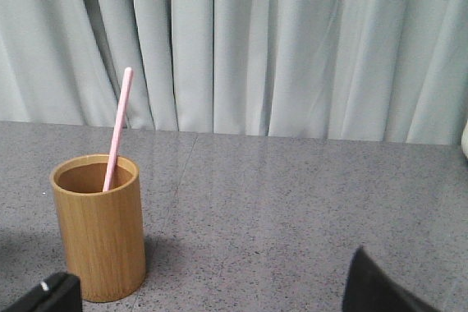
I'd like to know the width of the tan bamboo holder. (in centimetres)
Answer:
7.6 cm
real length of the tan bamboo holder, in centimetres?
Answer:
15.0 cm
